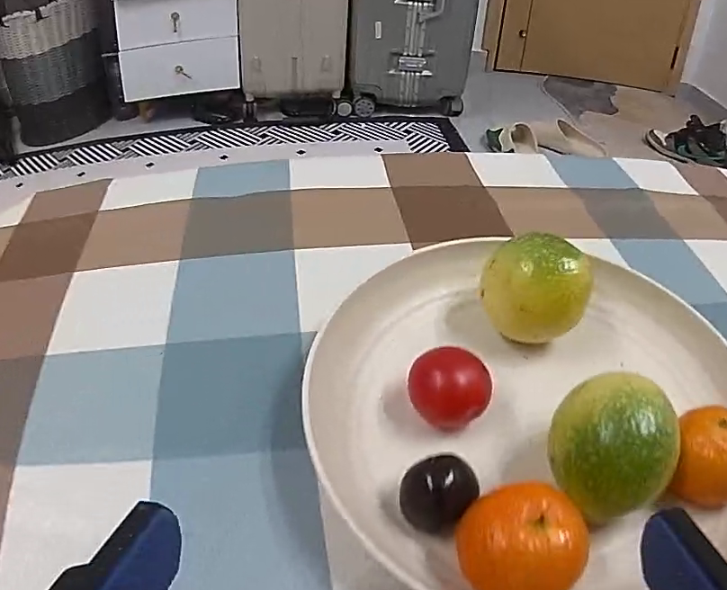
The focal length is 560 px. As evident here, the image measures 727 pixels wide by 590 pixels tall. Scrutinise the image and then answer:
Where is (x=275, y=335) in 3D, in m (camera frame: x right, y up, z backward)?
(-0.042, -0.019, -0.264)

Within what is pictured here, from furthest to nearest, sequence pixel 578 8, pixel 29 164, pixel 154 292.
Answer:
1. pixel 578 8
2. pixel 29 164
3. pixel 154 292

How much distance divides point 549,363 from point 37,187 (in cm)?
156.4

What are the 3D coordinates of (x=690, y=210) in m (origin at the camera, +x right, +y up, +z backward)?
(0.256, 0.073, -0.381)

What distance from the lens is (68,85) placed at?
151.6cm

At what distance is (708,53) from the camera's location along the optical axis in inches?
90.63

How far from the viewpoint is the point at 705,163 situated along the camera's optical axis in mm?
1646

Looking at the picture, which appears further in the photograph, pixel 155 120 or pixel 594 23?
pixel 594 23

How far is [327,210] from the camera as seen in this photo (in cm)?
34.7

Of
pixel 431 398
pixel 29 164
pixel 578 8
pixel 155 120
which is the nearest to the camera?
pixel 431 398

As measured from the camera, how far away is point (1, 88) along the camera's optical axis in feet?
5.44

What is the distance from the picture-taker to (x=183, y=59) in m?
1.54

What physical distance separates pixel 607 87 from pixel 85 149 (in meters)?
2.24

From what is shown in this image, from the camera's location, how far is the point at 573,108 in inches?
79.87

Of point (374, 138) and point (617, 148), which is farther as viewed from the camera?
point (617, 148)

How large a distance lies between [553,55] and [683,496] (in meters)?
2.60

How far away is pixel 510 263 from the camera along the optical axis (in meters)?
0.24

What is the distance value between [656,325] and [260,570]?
0.22 m

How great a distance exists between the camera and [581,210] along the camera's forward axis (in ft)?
1.19

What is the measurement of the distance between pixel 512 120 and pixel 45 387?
185.7 centimetres

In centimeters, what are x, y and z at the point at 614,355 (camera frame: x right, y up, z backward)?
(12.3, -2.8, -25.1)

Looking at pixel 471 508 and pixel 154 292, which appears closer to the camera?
pixel 471 508

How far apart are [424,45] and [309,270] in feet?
4.89
